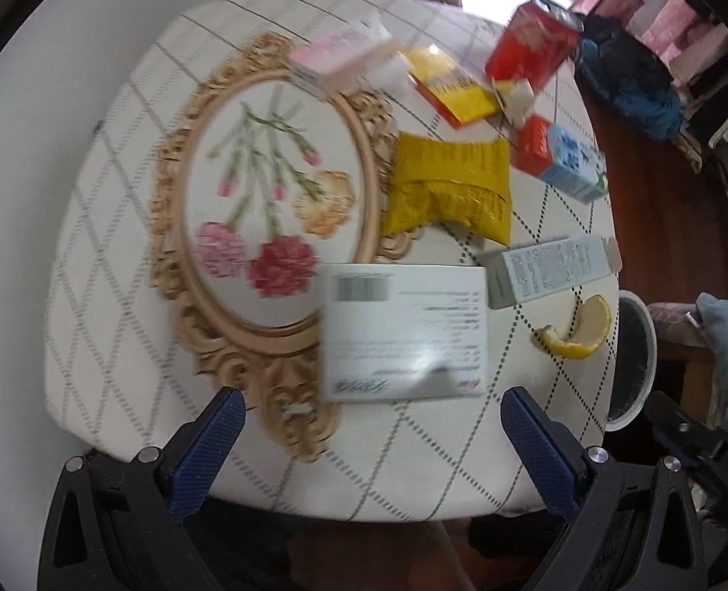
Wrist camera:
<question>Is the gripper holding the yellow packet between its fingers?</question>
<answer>No, the yellow packet is lying on the table beyond the fingers.</answer>
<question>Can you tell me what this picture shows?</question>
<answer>A gripper reaches over a table with a floral design, where several small boxes, a yellow packet, a red can and a piece of lemon peel are scattered.</answer>
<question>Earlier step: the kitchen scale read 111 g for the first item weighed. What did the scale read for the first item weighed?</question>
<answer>The scale read 111 g.</answer>
<question>Is it the case that the spot at pixel (273, 426) lies farther from the camera than the white box seen at (404, 332)? True or false?</question>
<answer>true</answer>
<question>Give me the depth of the counter seen at (419, 466). In cm, please. Number only.</question>
<answer>18.8</answer>
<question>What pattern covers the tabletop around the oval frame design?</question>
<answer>It has a crisscross pattern of dotted lines forming diamond shapes.</answer>
